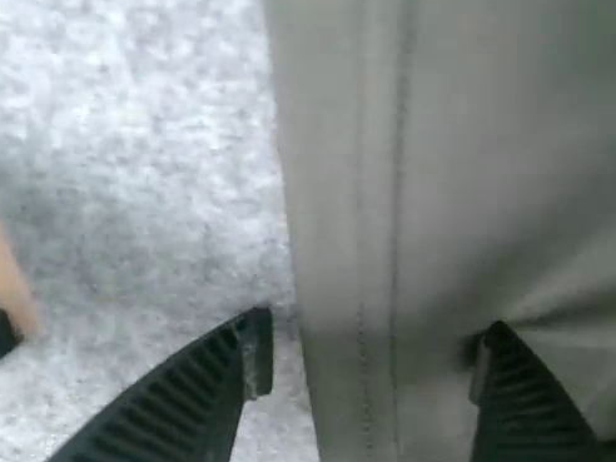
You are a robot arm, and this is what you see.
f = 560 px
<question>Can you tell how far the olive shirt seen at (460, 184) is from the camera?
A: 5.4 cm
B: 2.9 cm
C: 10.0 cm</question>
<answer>C</answer>
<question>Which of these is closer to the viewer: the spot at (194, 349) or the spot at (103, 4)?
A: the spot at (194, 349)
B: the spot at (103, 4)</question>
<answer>B</answer>
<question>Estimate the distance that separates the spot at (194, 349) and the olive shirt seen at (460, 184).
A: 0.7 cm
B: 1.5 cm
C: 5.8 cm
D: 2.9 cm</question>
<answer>C</answer>
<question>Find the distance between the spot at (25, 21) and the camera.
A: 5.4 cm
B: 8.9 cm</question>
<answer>B</answer>
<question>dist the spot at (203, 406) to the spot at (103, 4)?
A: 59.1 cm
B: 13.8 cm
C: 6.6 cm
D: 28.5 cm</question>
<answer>C</answer>
